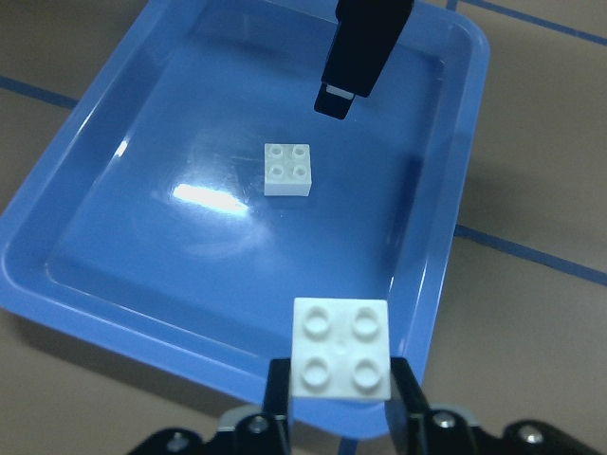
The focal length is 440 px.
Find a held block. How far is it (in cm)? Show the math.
Location: (341, 359)
Edge pixels: (339, 399), (342, 298)
Apparent span = √((342 − 339)² + (399 − 298)²) = 101 px
True span ≈ 3.1 cm
Distance from the camera = focal length × true span / apparent span = 440 × 3.1 / 101 = 13.5 cm
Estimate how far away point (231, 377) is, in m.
0.24
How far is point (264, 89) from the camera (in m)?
0.35
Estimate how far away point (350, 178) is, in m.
0.33
